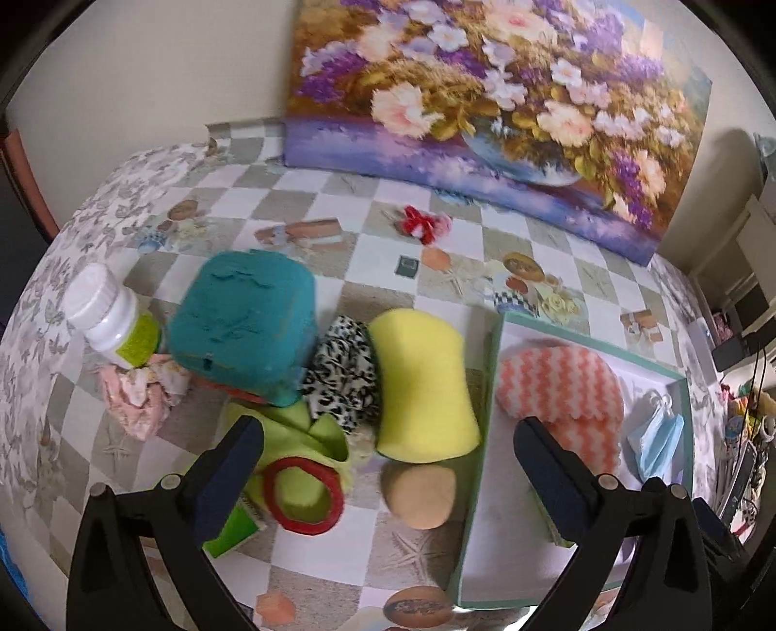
Operator: To reach where the yellow sponge sits, must the flower painting move closer to the camera or farther from the camera?
Robot: closer
Operator: If the robot picked up the flower painting and carried it over to the yellow sponge, would it move up or down in the image?
Robot: down
Operator: Toward the yellow sponge: must the flower painting shift left or right in the frame?
Robot: left
